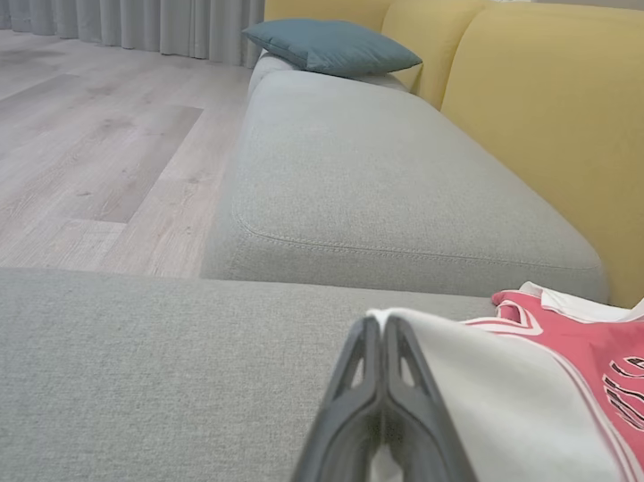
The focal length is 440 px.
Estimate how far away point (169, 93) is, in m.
2.175
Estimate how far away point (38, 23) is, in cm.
279.6
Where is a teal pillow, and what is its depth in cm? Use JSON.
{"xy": [333, 47], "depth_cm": 141.3}
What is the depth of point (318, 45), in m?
1.397
